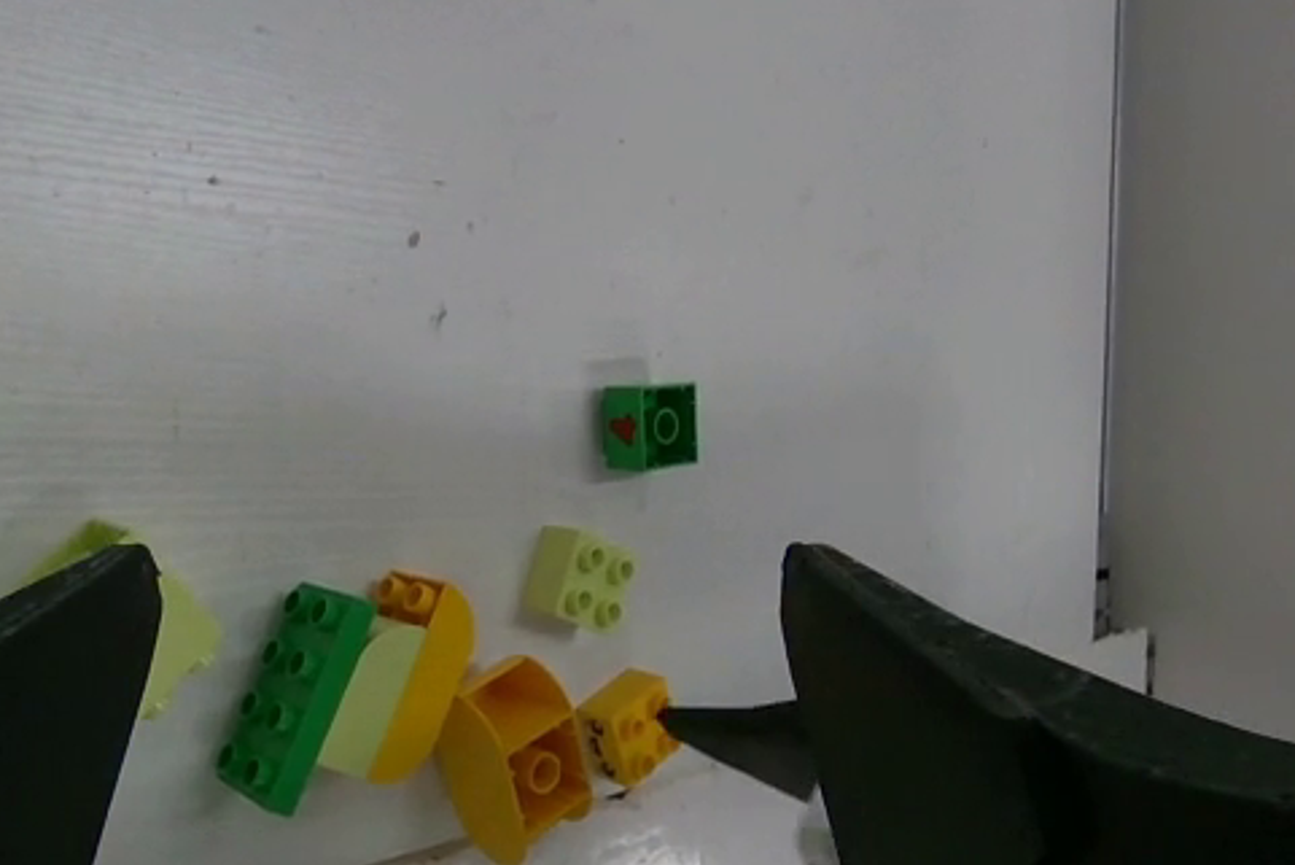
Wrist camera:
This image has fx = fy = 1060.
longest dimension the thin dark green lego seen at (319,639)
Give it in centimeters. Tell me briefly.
Somewhere around 6.0 cm.
